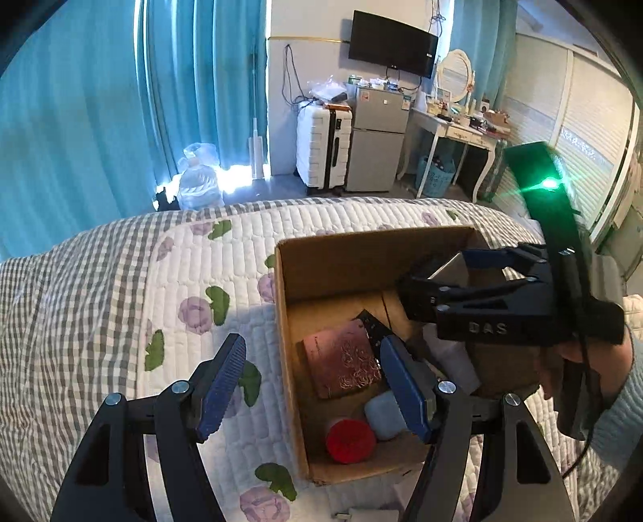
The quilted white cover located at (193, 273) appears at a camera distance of 29 cm.
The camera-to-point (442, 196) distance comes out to 184 cm.
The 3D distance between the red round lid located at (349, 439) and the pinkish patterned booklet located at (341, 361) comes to 9 cm.
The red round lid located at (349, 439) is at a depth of 15 cm.
